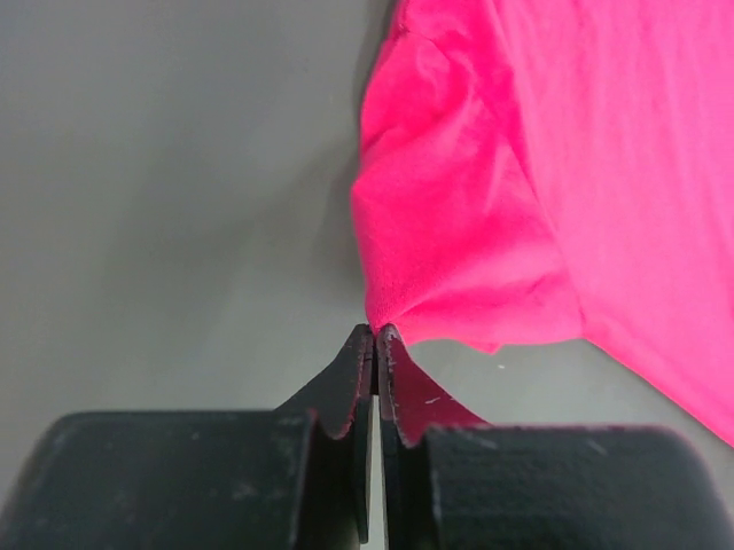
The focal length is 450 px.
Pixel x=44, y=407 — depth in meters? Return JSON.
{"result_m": 0.187}
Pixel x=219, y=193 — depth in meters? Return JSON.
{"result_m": 0.202}
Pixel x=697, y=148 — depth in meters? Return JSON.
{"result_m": 0.304}
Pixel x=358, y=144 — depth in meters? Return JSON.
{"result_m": 0.223}
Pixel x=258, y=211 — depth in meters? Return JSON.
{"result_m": 0.209}
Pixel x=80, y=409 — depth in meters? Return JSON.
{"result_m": 0.192}
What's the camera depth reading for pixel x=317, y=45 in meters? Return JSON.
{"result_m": 0.211}
